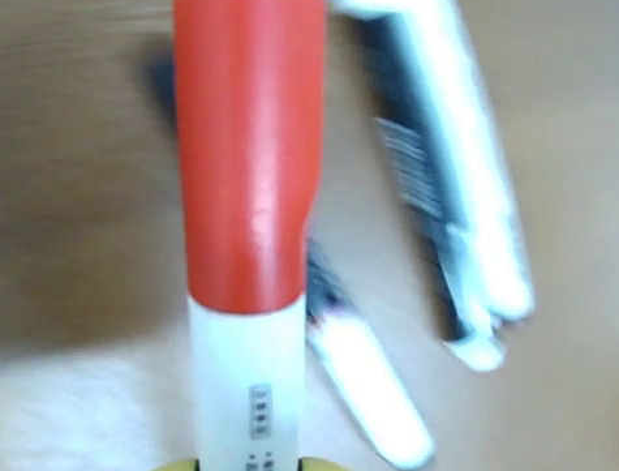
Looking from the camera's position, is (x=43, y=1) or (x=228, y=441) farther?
(x=43, y=1)

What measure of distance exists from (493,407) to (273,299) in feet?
0.514

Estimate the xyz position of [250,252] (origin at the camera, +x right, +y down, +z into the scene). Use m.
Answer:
(-0.007, 0.002, 0.062)

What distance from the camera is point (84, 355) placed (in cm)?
13.6

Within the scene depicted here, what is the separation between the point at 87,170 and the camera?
130mm

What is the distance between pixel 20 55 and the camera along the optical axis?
0.120 m

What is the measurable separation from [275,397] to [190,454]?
3.76 inches

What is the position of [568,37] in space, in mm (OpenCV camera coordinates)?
(103, -74, 184)

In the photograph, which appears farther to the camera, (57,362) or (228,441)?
(57,362)

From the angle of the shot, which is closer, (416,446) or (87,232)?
(87,232)

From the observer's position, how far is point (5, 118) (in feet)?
0.396

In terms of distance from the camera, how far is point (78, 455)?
0.452 ft

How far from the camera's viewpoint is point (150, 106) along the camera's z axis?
0.440 feet

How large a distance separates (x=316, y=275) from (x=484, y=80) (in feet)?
0.288

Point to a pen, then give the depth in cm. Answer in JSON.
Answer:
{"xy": [245, 394], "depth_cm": 6.9}

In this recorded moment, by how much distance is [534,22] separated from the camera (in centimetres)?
17.7

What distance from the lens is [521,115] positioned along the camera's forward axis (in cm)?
17.8

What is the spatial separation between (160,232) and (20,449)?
0.250ft
